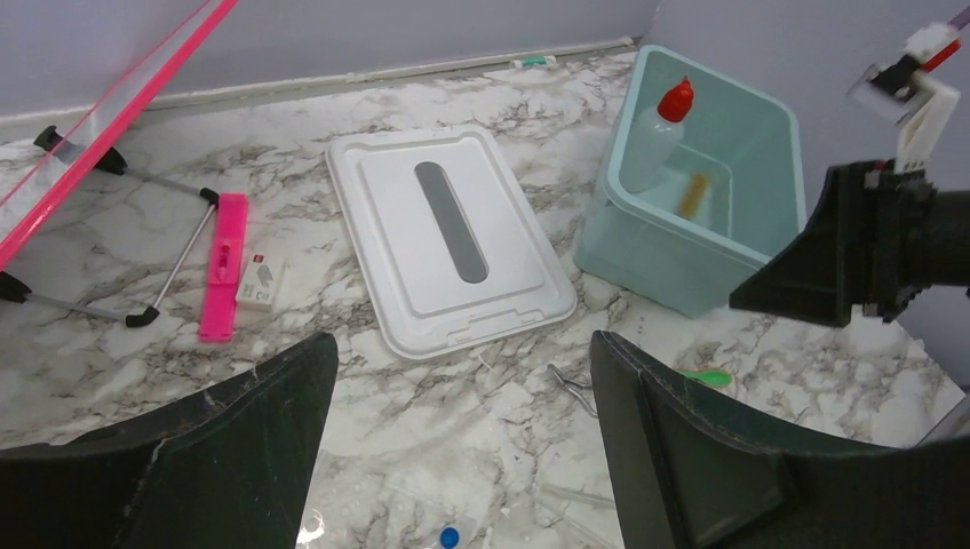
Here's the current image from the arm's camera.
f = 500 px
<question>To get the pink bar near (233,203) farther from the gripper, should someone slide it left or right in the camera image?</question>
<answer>left</answer>
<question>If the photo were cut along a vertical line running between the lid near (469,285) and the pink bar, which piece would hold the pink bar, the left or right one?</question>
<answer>left</answer>
